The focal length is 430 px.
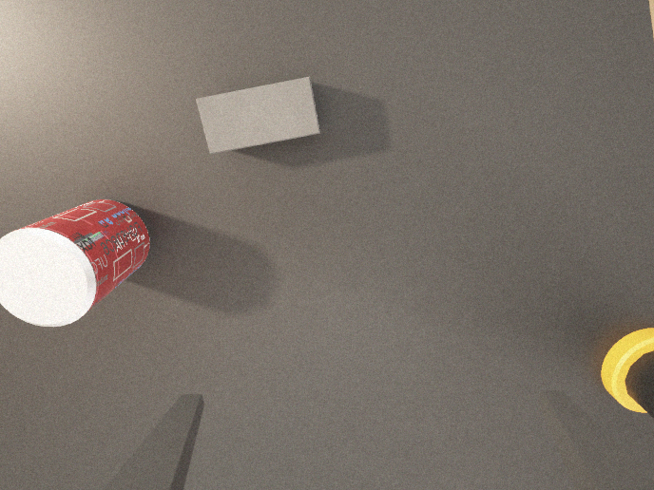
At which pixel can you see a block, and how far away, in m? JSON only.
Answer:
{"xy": [259, 115], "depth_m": 0.324}

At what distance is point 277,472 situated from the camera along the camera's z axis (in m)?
0.490

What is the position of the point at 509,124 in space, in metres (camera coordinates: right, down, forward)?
(0.161, -0.107, 0.384)

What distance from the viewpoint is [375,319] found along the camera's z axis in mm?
437

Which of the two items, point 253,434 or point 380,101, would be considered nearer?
point 380,101

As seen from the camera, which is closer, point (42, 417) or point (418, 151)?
point (418, 151)

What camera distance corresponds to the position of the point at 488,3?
35.5 cm

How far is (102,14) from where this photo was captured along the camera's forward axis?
0.353 m

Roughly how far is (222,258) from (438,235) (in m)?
0.206

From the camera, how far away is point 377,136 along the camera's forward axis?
385 mm

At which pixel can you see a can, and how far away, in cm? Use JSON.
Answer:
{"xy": [67, 261], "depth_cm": 29.8}

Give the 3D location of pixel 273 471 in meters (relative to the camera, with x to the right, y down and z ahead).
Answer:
(-0.060, 0.254, 0.489)

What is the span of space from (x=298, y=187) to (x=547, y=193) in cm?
23.0

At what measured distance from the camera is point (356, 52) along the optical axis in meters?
0.365

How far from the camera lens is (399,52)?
1.198 feet

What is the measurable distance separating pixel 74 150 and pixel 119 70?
81mm

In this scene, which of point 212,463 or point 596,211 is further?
point 212,463

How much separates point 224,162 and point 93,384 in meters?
0.271

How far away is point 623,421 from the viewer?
479 mm
